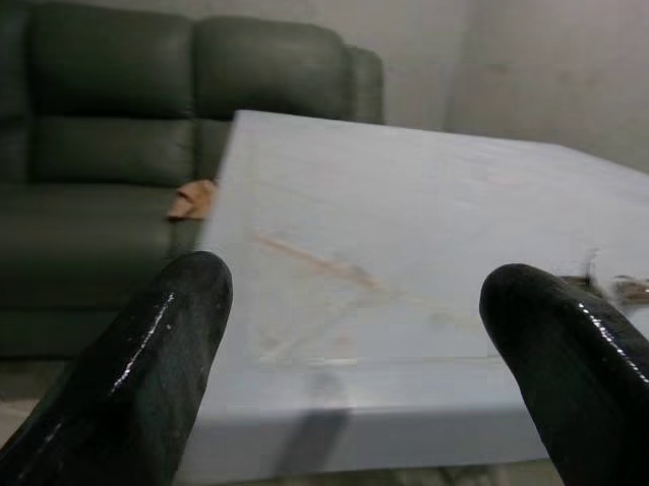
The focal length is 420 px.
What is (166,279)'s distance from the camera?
0.082 m

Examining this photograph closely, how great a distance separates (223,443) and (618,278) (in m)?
0.328

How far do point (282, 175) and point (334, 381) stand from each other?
1.105 ft

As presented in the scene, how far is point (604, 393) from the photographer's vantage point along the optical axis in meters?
0.062

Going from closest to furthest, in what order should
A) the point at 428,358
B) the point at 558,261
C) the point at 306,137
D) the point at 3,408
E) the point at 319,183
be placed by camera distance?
the point at 428,358 → the point at 558,261 → the point at 319,183 → the point at 306,137 → the point at 3,408

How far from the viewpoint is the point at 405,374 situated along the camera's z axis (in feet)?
0.667

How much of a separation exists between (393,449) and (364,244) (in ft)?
0.599

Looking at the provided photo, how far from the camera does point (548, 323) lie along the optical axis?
0.076m

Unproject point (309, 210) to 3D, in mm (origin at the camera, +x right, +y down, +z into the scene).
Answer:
(-13, -31, 396)

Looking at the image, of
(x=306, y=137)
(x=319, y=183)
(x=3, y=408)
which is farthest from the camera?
(x=3, y=408)

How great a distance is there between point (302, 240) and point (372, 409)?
0.174m

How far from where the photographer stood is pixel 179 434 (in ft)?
0.248

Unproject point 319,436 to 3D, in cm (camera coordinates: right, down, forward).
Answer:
(-0.2, 8.0, 17.2)

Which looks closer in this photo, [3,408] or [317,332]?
[317,332]

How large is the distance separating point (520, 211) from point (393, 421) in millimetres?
373

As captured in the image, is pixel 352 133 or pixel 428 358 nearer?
pixel 428 358

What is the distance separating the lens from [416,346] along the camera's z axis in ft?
0.739

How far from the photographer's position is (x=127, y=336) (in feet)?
0.215

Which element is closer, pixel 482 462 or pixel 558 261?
pixel 482 462

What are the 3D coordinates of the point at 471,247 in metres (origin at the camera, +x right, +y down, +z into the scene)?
(0.129, 0.004, 0.362)

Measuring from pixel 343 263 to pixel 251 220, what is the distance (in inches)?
3.86

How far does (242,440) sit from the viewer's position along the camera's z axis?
0.165 meters

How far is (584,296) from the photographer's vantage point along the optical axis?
7.6 centimetres
